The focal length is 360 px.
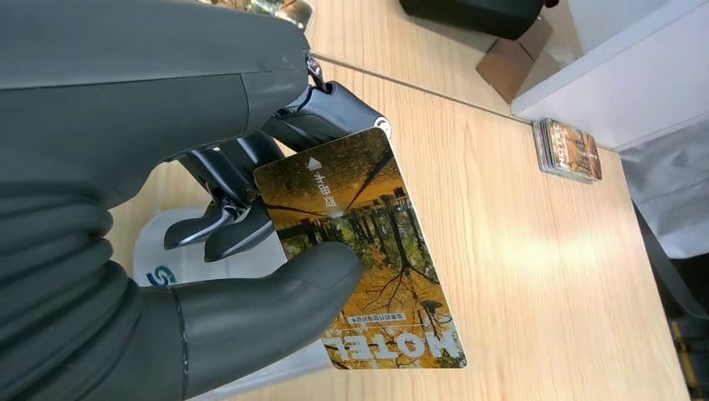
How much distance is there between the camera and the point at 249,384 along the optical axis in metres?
0.164

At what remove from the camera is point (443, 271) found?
0.841 ft

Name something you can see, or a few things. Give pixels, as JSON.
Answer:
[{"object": "card", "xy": [368, 251]}]
